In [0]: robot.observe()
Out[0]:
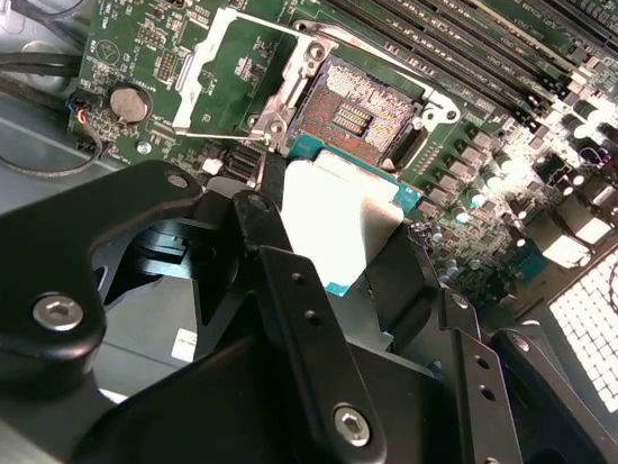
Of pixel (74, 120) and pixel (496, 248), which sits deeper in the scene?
pixel (496, 248)
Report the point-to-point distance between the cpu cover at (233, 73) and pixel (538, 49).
about 0.157 m
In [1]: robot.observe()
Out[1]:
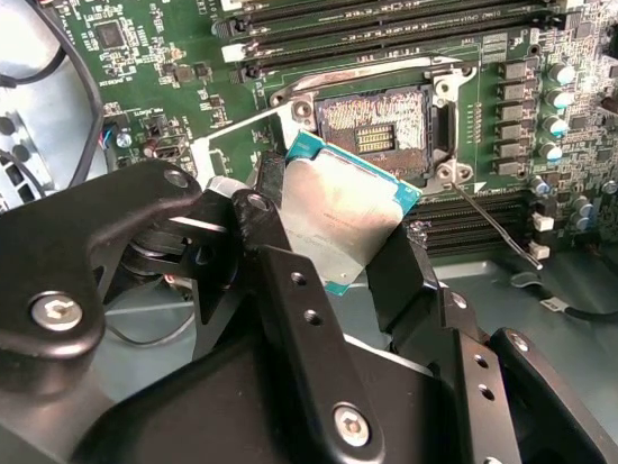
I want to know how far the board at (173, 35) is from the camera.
about 0.212 m
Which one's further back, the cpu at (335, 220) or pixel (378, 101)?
pixel (378, 101)
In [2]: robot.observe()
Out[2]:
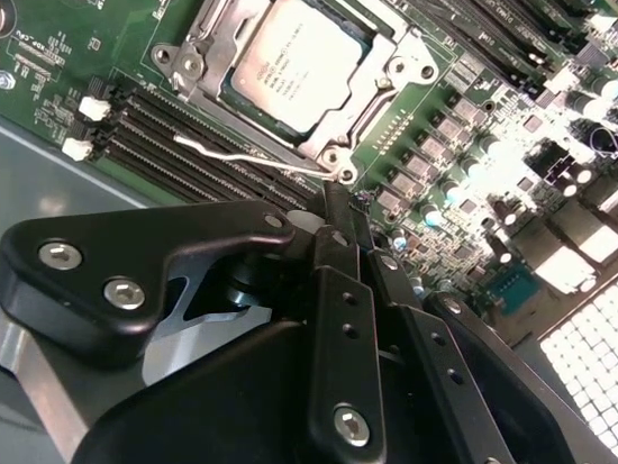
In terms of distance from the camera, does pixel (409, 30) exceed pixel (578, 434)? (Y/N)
Y
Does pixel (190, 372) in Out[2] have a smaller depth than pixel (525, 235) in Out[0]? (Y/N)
Y
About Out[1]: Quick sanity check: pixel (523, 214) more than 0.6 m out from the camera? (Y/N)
N
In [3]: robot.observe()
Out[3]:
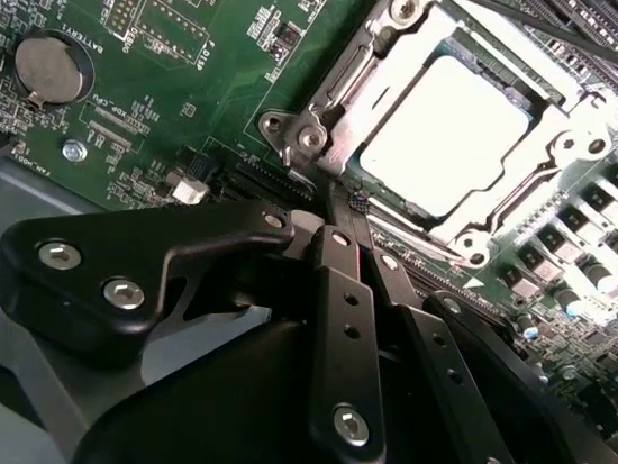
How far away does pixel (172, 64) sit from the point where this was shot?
about 0.138 m
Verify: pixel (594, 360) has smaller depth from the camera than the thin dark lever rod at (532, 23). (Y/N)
N
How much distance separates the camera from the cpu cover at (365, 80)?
about 0.133 m
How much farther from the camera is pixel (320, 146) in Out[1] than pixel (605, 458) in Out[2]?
0.052 m
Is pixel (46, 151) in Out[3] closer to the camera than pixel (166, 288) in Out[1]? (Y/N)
Y
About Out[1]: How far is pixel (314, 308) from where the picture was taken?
about 0.082 m
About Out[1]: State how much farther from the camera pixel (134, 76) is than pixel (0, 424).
about 0.169 m
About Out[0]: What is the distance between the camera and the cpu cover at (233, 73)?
about 0.237 m
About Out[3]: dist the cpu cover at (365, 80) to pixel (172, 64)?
about 0.060 m
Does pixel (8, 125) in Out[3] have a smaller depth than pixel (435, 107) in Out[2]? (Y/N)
Y
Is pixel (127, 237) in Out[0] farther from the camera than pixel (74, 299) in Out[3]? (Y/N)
Y
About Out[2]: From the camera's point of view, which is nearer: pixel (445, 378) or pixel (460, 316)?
pixel (445, 378)
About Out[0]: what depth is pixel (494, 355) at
about 0.101 m
